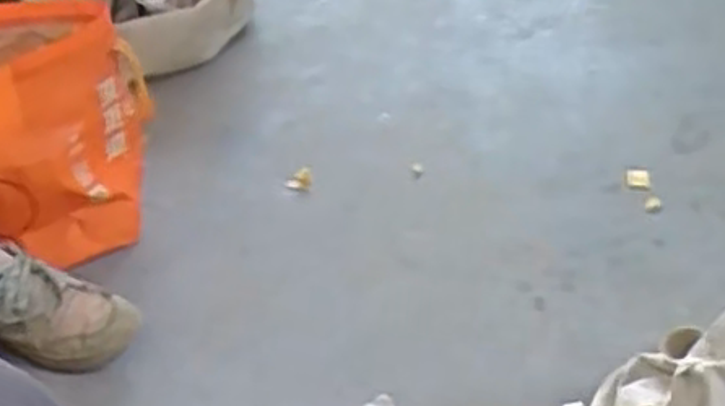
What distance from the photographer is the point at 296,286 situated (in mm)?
1161

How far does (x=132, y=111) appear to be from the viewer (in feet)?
3.965

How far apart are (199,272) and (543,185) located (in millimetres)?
430

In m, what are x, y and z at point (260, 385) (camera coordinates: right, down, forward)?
(-0.102, 0.184, 1.030)

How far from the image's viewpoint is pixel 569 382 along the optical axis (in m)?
1.030

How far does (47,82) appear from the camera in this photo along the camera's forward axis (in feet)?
3.514

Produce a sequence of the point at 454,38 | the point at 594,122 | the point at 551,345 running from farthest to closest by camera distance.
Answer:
the point at 454,38 > the point at 594,122 > the point at 551,345

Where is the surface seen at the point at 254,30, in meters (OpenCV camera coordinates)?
(-0.166, -0.265, 1.573)

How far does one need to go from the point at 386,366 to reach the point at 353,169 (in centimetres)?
31.0

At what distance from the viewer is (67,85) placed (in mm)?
1080

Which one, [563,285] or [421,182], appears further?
[421,182]

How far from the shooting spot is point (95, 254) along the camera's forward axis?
1.182m

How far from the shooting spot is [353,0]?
1.564 meters

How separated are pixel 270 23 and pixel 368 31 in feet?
0.573

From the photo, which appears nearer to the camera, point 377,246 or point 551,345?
point 551,345

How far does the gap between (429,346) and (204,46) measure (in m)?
0.580

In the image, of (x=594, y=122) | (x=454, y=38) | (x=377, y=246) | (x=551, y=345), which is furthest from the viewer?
(x=454, y=38)

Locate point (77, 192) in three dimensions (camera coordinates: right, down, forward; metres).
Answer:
(-0.321, -0.012, 1.158)

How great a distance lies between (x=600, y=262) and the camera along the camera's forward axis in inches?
45.48

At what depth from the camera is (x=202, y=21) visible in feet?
4.647

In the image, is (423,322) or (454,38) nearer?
(423,322)

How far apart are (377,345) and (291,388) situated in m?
0.111

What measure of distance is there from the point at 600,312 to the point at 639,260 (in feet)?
0.372
